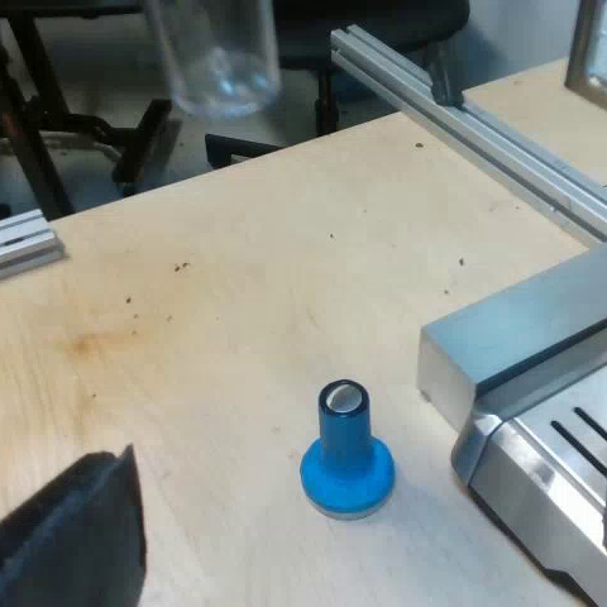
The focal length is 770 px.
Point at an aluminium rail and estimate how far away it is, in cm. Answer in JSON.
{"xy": [484, 125], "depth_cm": 63.6}
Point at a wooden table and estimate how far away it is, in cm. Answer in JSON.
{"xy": [195, 315], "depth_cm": 51.4}
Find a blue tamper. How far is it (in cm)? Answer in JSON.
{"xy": [347, 455], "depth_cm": 38.5}
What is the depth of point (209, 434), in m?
0.44
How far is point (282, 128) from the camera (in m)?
2.07
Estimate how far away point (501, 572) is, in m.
0.38
